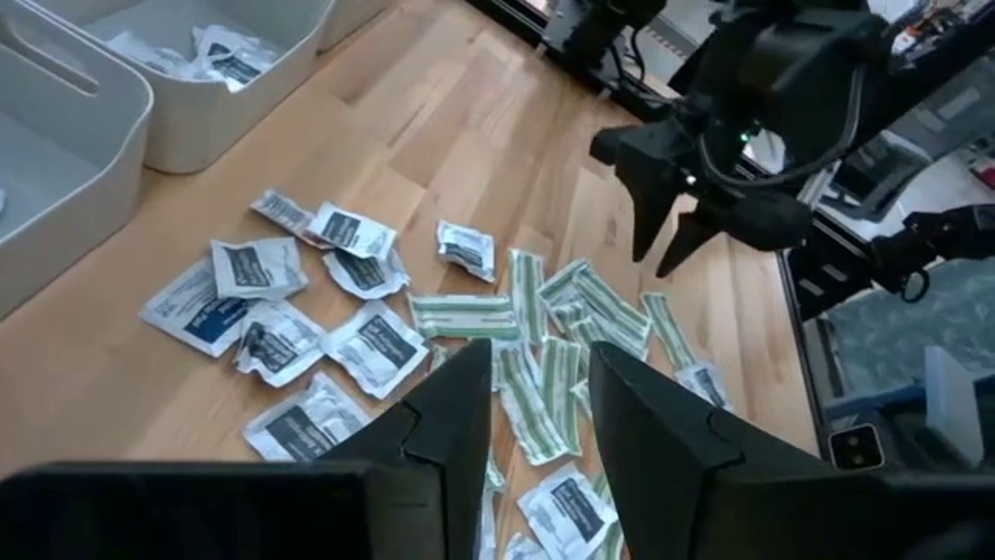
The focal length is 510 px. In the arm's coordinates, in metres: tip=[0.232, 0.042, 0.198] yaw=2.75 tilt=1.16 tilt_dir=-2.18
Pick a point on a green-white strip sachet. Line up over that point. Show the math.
Green-white strip sachet: pixel (562, 352)
Going straight down, the gripper lands: below the image
Offset right in the image ≈ 0.134 m
Offset up in the image ≈ 0.169 m
Image right, in the arm's axes = (cos(yaw), sin(yaw)) = (cos(2.75), sin(2.75)) = (-0.924, 0.382)
Image up, in the arm's axes = (-sin(yaw), cos(yaw)) = (-0.382, -0.924)
Move = offset right · image right + offset up · image up = 0.134 · (-0.924, 0.382) + 0.169 · (-0.382, -0.924) = (-0.188, -0.105) m
Goal = tip + move = (0.232, 0.042) + (-0.188, -0.105) = (0.044, -0.063) m
Length of the move = √((-0.188)² + (-0.105)²) = 0.215 m
Lined up before moving (within 0.02 m)? 0.215 ≥ 0.02, so no
